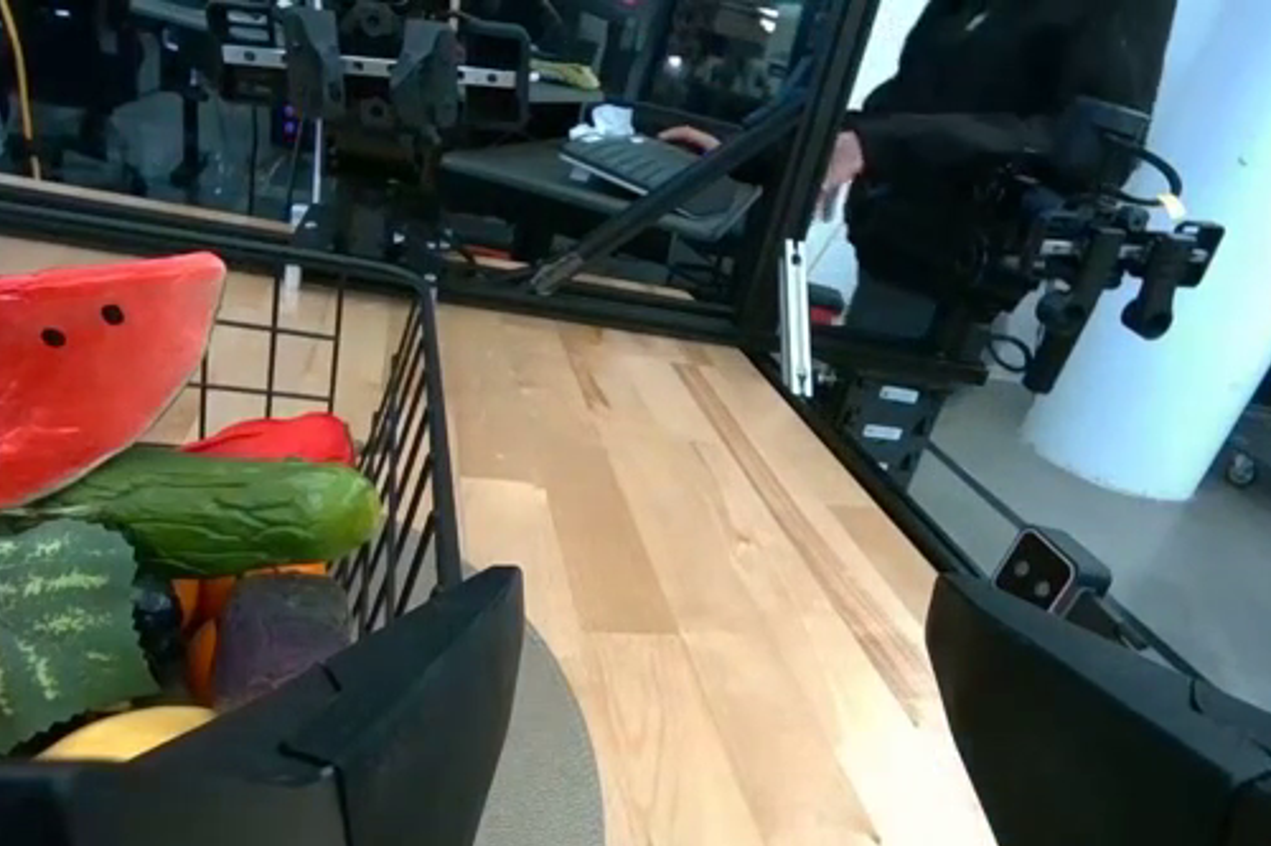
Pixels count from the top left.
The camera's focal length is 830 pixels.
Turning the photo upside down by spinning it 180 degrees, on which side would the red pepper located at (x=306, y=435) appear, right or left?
right

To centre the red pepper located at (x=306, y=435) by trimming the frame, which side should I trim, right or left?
right

